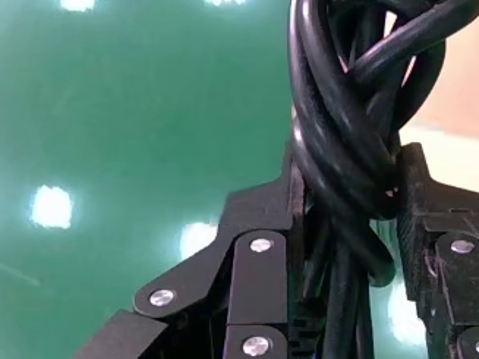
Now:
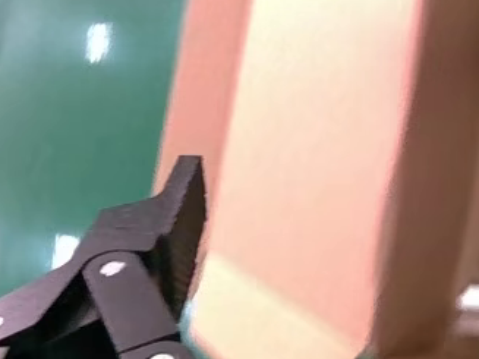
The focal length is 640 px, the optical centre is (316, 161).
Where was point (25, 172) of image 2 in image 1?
[156, 66]
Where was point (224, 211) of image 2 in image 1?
hidden
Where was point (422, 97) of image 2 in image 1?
out of view
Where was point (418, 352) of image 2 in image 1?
out of view
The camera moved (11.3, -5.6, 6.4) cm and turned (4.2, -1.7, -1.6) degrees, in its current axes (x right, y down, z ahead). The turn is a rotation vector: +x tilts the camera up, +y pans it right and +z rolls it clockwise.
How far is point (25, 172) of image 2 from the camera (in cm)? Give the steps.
Same point in image 1: (156, 66)
Lens distortion: small
With the camera's turn undone = (156, 66) rotated by (-4.2, 1.7, 1.6) degrees = (179, 110)
Parallax in x = 179 - 25 = 154 px
Pixels from centre = 179 - 316 = -137 px
Depth = (focal length · move right - pixels from centre · move ahead) / parallax = (640 · 11.3 - (-137) · 6.4) / 154 = (7232 - (-876.8)) / 154 = 8108.8 / 154 = 52.7 cm
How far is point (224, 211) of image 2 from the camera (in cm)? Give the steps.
Same point in image 1: hidden, so can't triangulate
Depth ≈ 36.6 cm
